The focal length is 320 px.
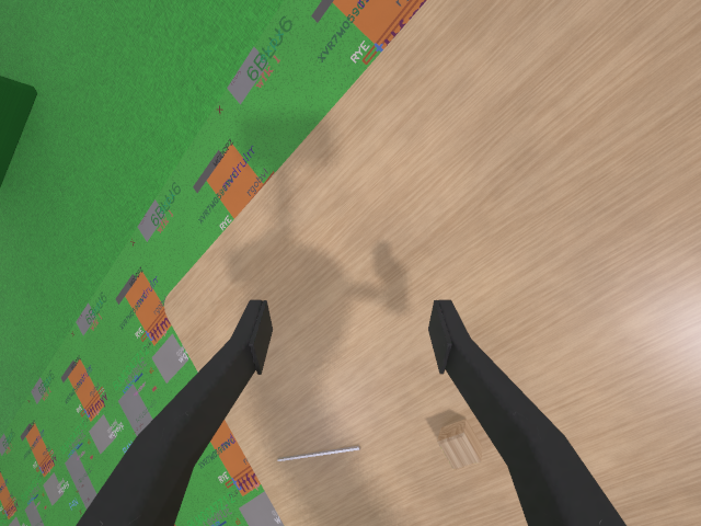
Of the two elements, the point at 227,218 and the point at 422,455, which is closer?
the point at 422,455

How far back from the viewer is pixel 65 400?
16.87 inches

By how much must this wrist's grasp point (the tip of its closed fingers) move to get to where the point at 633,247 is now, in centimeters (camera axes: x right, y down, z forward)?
(15.2, -3.1, 3.5)

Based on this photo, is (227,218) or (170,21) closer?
(227,218)

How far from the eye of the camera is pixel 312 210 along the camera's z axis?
0.250 meters

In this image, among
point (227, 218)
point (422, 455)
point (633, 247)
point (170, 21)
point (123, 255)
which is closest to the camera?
point (633, 247)

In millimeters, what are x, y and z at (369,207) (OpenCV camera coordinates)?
(14, -40, 231)

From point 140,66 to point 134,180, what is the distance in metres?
0.420

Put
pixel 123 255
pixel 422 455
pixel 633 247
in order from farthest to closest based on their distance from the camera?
pixel 123 255
pixel 422 455
pixel 633 247

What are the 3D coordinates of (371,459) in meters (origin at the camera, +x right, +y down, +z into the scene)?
(0.016, 0.151, 0.246)

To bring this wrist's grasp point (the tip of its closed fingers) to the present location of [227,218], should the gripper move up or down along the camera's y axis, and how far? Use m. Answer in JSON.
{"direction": "up", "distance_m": 0.062}

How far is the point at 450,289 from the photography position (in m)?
0.212

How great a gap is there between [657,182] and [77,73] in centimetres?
193.7

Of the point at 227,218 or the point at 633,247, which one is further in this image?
the point at 227,218

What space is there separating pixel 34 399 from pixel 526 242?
0.660 metres

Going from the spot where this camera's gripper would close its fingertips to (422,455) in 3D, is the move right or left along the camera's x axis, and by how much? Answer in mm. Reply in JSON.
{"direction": "right", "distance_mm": 51}

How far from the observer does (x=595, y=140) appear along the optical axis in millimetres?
175

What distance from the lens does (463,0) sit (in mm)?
196

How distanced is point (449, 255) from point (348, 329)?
0.093 m

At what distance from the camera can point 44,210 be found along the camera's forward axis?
5.091 feet

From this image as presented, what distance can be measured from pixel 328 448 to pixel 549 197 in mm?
244

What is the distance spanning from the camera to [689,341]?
165 mm

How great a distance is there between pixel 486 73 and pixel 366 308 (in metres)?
0.170

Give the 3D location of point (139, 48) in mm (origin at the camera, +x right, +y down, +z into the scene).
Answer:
(-785, -797, 1192)

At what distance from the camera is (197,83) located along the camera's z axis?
42.85 inches

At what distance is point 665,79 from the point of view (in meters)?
0.161

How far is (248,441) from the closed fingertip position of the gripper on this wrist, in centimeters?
23.4
